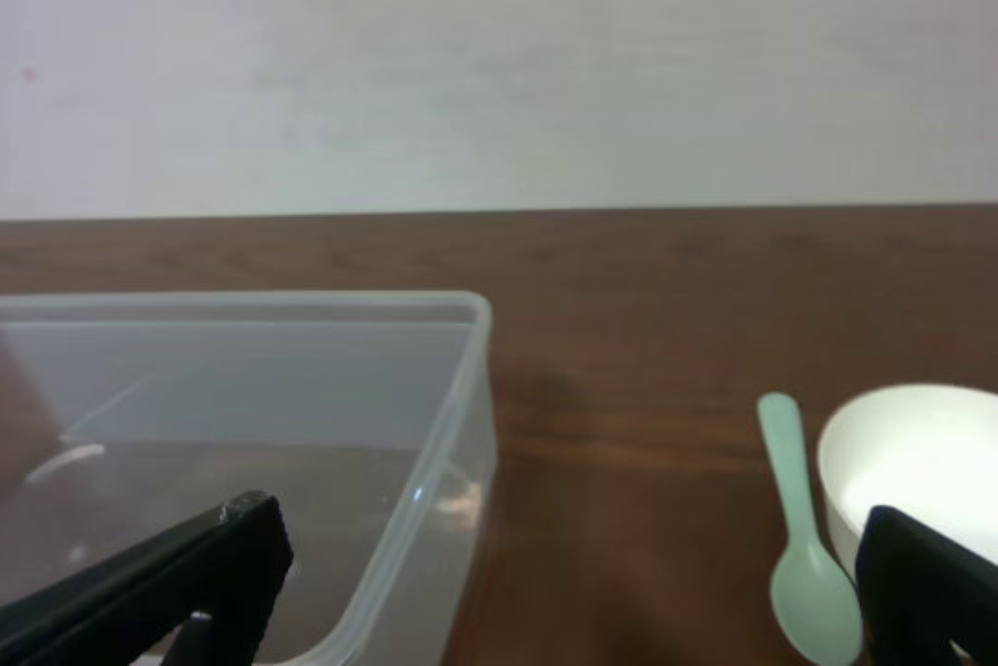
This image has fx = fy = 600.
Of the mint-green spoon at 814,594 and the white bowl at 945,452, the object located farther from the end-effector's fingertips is the white bowl.
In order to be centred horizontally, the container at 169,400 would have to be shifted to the right.
